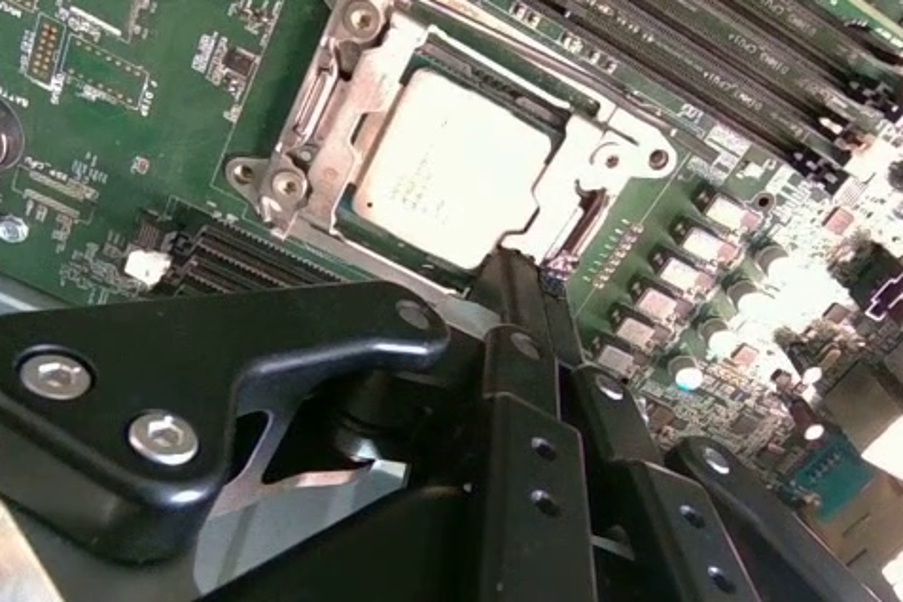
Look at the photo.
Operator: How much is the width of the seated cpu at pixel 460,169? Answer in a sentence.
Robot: That'd be about 4.2cm.
